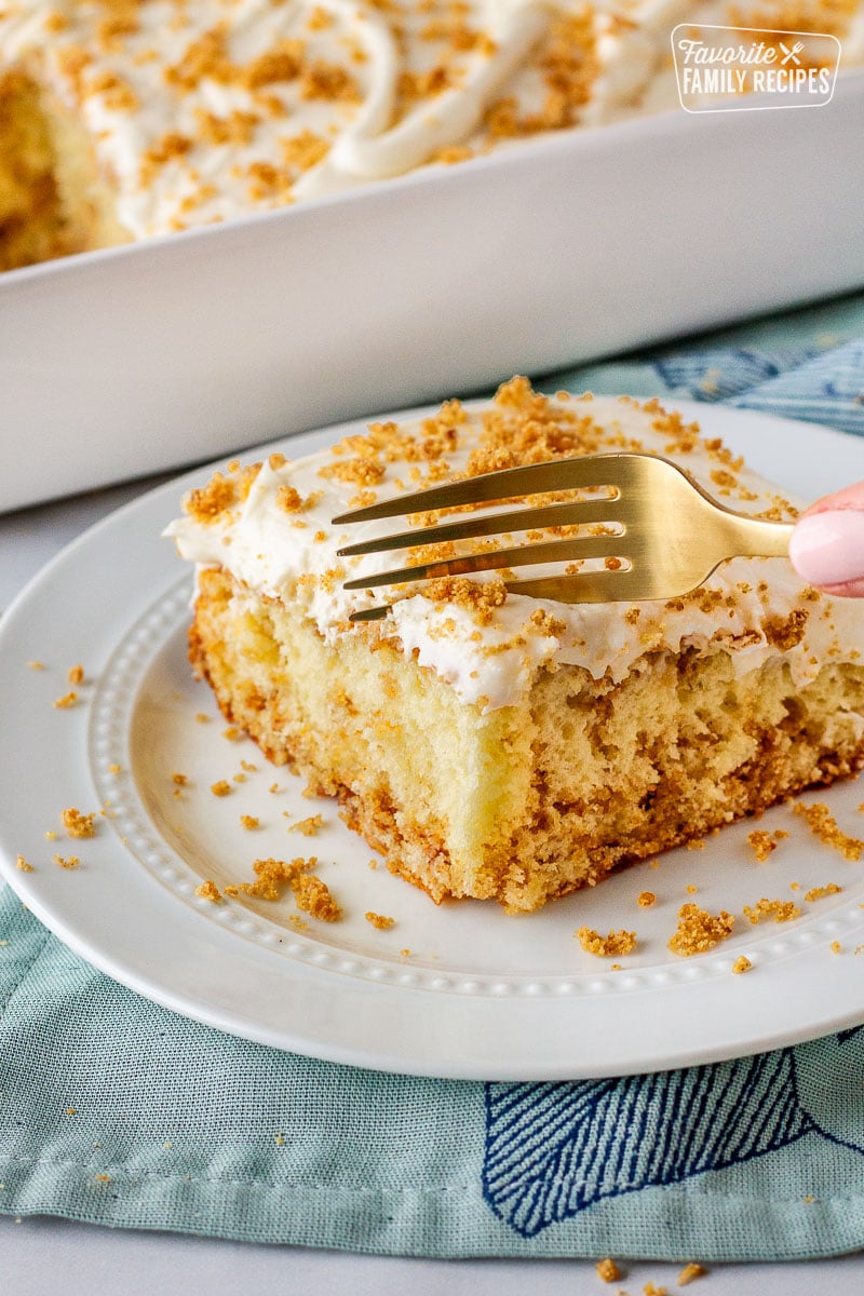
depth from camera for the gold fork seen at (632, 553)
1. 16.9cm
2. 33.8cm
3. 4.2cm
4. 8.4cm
2
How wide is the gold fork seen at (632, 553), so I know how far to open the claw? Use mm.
23mm.
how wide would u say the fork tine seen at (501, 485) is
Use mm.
5mm.
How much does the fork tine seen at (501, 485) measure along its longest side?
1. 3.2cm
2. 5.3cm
2
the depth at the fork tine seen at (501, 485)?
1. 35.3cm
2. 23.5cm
1
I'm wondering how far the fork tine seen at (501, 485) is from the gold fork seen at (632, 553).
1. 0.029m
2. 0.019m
1
